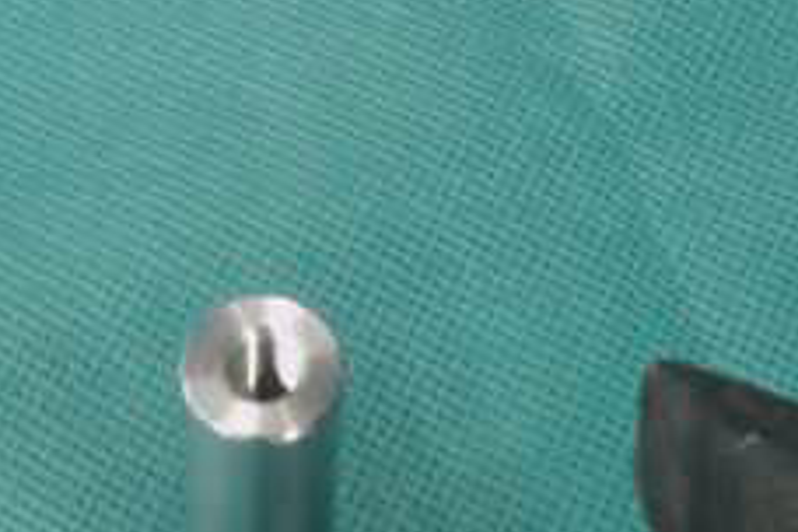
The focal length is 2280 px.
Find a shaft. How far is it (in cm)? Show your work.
Pixel: (257, 495)
Edge pixels: (187, 497), (330, 497)
Size in the image = 330 - 187 = 143 px
Physical size ≈ 1.1 cm
Distance from the camera = focal length * physical size / size in the image = 2280 * 1.1 / 143 = 17.5 cm
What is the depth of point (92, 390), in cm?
21.2
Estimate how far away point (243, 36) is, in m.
0.233
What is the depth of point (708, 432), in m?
0.145
